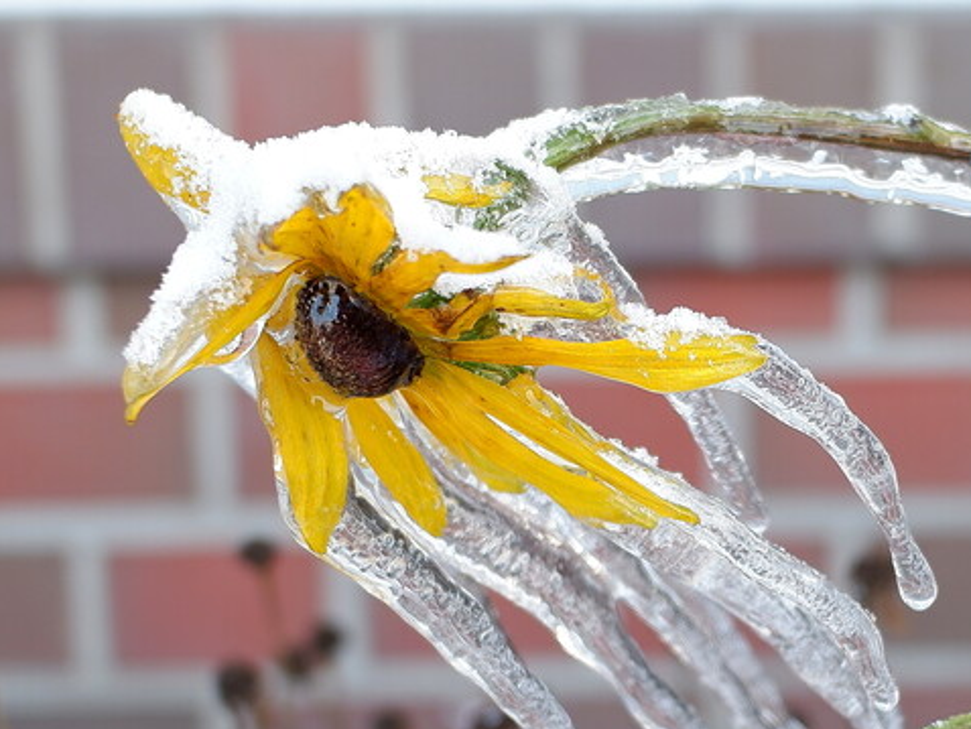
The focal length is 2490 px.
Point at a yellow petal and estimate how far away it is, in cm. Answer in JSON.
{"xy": [626, 356], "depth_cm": 28.6}
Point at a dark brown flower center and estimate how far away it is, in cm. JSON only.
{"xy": [352, 340], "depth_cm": 29.3}
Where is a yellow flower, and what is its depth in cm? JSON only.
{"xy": [395, 338], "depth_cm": 30.0}
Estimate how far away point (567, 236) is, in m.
0.30
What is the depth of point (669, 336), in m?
0.29
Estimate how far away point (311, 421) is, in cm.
29.8
